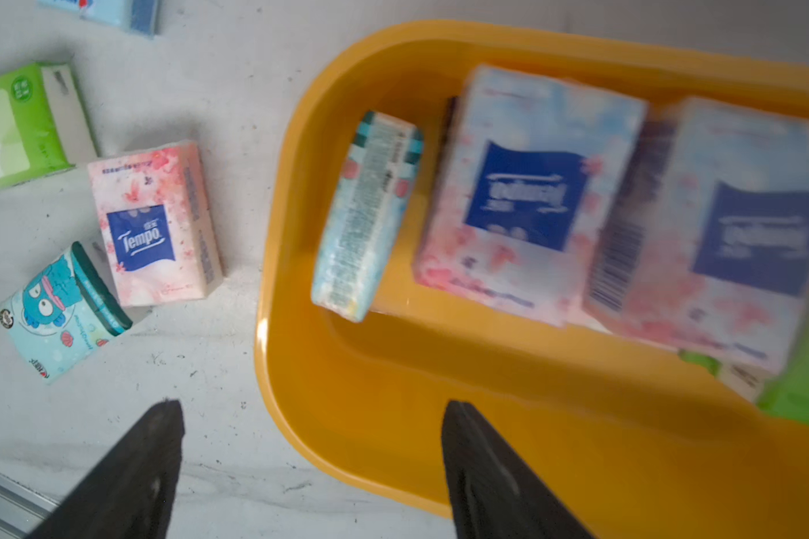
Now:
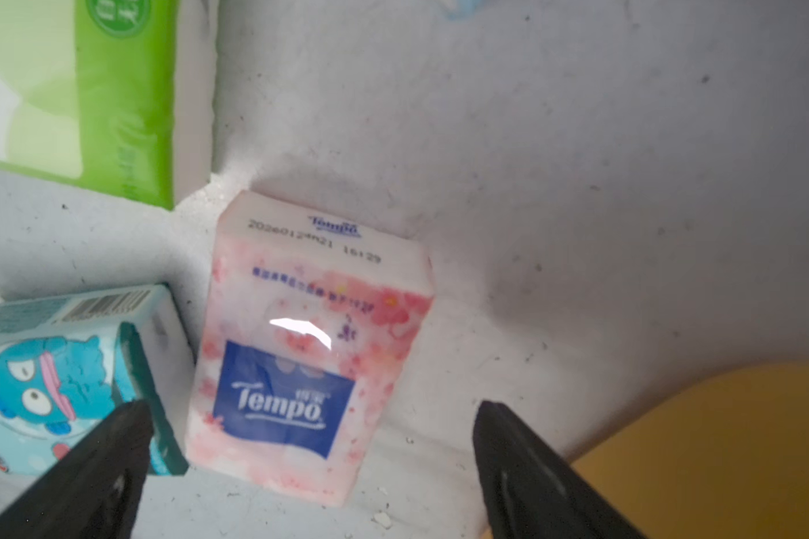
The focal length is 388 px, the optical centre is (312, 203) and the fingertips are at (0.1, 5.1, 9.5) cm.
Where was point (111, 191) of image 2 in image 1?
[45, 172]
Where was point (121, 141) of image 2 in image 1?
[38, 141]
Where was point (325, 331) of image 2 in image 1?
[139, 184]
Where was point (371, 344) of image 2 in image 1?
[160, 180]
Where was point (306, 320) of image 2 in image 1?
[130, 183]
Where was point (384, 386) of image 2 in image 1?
[178, 202]
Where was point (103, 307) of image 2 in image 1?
[67, 246]
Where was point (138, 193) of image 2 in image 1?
[53, 163]
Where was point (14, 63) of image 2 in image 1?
out of view
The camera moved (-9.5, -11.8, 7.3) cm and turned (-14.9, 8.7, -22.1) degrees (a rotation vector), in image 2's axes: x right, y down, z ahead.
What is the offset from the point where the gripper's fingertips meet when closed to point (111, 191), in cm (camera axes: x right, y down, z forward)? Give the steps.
Match in image 1: (45, 172)
Lens distortion: small
With the camera's turn undone = (45, 172) rotated by (14.9, -8.7, 22.1) degrees = (-24, -83)
Disparity in y = -83 − 191 = -274 px
Pixels from centre = -83 − 203 = -286 px
Depth = (focal length × move down − pixels from centre × move ahead) ÷ disparity = (388 × (-11.8) − (-286) × 7.3) ÷ (-274) = (-4578.4 − (-2087.8)) ÷ (-274) = -2490.6 ÷ (-274) = 9.1 cm
Right of the camera = (x − centre x) × depth ÷ focal length = (111 − 312) × 9.1 ÷ 388 = -4.7 cm
Down from the camera = (y − centre y) × depth ÷ focal length = (191 − 203) × 9.1 ÷ 388 = -0.3 cm
Offset = (right, down, depth) − fingertips = (-4.7, -0.3, 9.1) − (0.1, 5.1, 9.5) = (-4.8, -5.4, -0.4) cm
If I closed now, would that point be between the fingertips? no
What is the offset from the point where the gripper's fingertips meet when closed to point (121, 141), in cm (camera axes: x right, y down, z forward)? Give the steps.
Match in image 1: (38, 141)
Lens distortion: small
With the camera's turn undone = (38, 141) rotated by (14.9, -8.7, 22.1) degrees = (-26, -129)
Disparity in y = -129 − 141 = -270 px
Pixels from centre = -129 − 203 = -332 px
Depth = (focal length × move down − pixels from centre × move ahead) ÷ disparity = (388 × (-11.8) − (-332) × 7.3) ÷ (-270) = (-4578.4 − (-2423.6)) ÷ (-270) = -2154.8 ÷ (-270) = 8.0 cm
Right of the camera = (x − centre x) × depth ÷ focal length = (121 − 312) × 8.0 ÷ 388 = -3.9 cm
Down from the camera = (y − centre y) × depth ÷ focal length = (141 − 203) × 8.0 ÷ 388 = -1.3 cm
Offset = (right, down, depth) − fingertips = (-3.9, -1.3, 8.0) − (0.1, 5.1, 9.5) = (-4.0, -6.4, -1.5) cm
If I closed now, would that point be between the fingertips? no
